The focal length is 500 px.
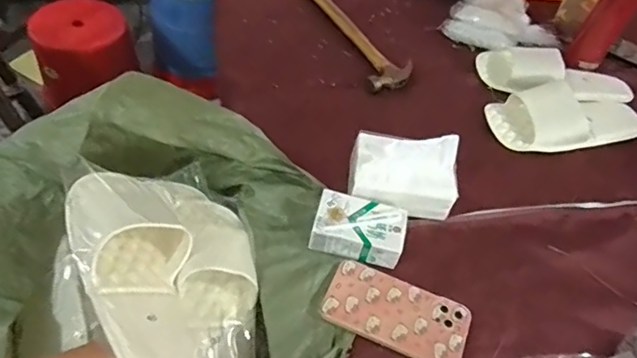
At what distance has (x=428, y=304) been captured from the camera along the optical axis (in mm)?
559

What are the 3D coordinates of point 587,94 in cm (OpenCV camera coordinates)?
(44.1, -13.9, 80.0)

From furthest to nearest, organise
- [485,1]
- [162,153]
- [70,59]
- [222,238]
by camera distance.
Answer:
[70,59]
[485,1]
[162,153]
[222,238]

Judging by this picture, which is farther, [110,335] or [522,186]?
[522,186]

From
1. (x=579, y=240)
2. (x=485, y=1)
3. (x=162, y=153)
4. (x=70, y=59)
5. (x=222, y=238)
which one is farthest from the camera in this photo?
(x=70, y=59)

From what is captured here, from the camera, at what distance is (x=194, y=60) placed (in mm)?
1518

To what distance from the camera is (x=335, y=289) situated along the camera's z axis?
0.56 m

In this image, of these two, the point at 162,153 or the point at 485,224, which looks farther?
the point at 162,153

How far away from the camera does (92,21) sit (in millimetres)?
1339

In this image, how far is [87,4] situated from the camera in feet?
4.34

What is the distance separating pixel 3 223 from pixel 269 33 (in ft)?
1.49

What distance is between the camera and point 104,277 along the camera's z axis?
474 mm

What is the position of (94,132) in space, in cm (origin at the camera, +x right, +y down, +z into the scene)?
(-28.9, -6.0, 66.8)

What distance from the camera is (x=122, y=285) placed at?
477mm

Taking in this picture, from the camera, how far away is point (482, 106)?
0.77 m

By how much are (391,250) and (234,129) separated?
0.25m

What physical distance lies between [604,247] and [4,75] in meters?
1.25

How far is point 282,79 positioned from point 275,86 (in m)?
0.02

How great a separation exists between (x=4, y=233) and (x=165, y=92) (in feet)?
0.75

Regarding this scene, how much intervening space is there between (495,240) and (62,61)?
1214mm

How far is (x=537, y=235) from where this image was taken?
626mm

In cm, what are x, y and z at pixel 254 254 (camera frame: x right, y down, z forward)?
(-7.4, 8.9, 58.6)
